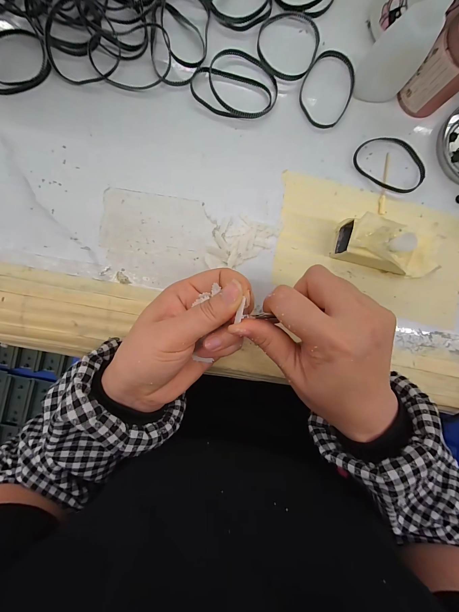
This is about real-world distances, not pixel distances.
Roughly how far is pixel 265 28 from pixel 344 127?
0.374ft

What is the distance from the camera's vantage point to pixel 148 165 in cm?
24.1

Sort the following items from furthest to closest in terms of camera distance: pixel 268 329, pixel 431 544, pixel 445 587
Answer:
pixel 431 544, pixel 445 587, pixel 268 329

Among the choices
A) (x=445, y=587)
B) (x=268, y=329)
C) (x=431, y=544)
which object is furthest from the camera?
(x=431, y=544)

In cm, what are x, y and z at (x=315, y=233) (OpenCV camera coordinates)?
(8.3, -7.0, 25.2)

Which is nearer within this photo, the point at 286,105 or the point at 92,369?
the point at 92,369

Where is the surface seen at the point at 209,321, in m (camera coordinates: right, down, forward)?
(-0.013, 0.010, 0.169)

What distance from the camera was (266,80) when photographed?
0.789ft

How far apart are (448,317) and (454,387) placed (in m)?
0.07

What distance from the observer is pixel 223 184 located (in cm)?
24.5

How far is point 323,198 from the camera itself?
0.25m

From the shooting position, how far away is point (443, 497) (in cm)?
21.7

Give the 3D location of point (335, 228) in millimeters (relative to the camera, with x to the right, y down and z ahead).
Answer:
(102, -74, 251)

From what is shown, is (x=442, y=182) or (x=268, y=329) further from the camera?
(x=442, y=182)

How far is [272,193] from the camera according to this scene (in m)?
0.25

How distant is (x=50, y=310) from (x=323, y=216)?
0.27 m

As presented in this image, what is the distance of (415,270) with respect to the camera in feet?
0.73

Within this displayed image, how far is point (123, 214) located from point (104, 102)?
0.331 ft

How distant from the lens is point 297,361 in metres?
0.18

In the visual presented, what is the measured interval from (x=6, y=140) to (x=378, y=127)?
342 millimetres

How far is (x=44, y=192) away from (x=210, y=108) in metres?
0.17

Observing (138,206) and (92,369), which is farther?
(138,206)

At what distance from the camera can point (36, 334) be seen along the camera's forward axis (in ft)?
0.78
